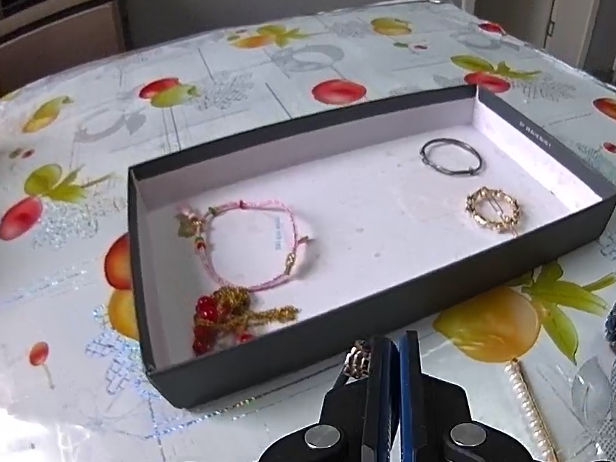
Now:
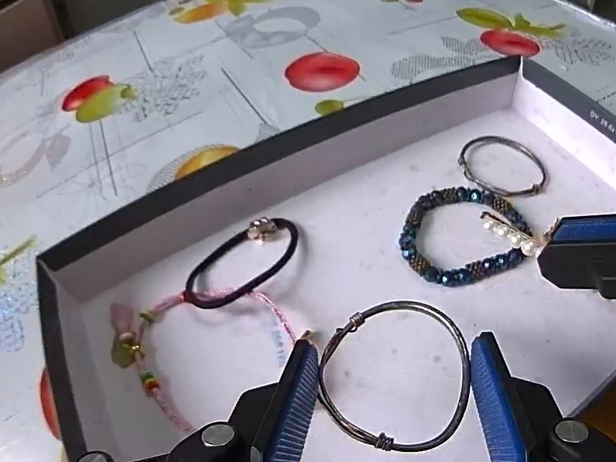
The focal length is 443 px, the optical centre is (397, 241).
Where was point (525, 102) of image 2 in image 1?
[479, 119]
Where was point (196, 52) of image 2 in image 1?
[247, 69]
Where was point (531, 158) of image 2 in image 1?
[473, 154]
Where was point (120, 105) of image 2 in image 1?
[186, 99]
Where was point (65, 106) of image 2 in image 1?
[142, 95]
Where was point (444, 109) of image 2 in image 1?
[416, 118]
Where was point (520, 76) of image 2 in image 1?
[477, 100]
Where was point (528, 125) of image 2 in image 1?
[479, 134]
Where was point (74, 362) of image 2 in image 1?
[141, 232]
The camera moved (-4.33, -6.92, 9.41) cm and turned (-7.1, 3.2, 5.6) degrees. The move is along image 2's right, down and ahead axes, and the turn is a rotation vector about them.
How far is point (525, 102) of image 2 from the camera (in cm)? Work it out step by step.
In image 1: (479, 119)
Lens distortion: too large to triangulate
Depth by eye ≈ 26.9 cm
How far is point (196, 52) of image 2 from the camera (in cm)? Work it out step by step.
In image 1: (247, 69)
Lens distortion: too large to triangulate
Depth by eye ≈ 33.0 cm
